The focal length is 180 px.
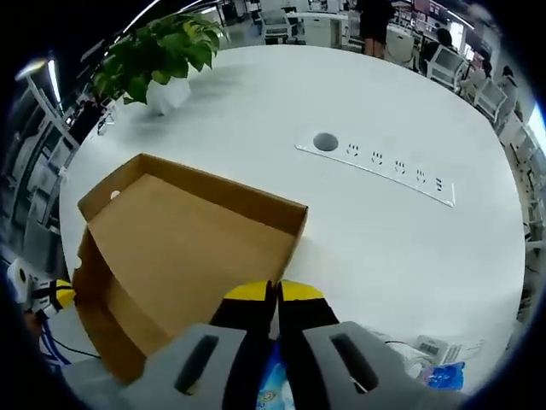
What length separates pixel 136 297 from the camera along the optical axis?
0.134 metres

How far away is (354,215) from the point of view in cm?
21.1

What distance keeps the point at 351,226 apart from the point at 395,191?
3.60 inches

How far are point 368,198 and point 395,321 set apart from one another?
16.7cm

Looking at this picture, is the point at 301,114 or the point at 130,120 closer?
the point at 301,114

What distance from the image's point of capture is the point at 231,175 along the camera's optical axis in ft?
0.879

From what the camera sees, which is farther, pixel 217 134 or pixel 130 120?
pixel 130 120

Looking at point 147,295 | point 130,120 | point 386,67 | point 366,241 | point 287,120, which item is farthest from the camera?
point 130,120

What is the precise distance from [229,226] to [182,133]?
279 millimetres

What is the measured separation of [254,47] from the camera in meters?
0.609

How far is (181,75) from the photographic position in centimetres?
32.4

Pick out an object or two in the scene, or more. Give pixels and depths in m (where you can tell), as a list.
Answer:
- blue-and-white soft packet [272, 389]
- white plug [426, 348]
- power strip [375, 166]: 0.237 m

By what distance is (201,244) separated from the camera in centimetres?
18.3

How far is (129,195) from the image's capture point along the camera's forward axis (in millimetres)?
231

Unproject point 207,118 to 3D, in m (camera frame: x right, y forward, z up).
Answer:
(-0.149, 0.355, 0.188)

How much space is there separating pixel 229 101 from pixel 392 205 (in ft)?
1.308

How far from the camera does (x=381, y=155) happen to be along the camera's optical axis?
245 millimetres

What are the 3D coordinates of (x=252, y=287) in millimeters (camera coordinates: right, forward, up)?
(-13, 99, -52)
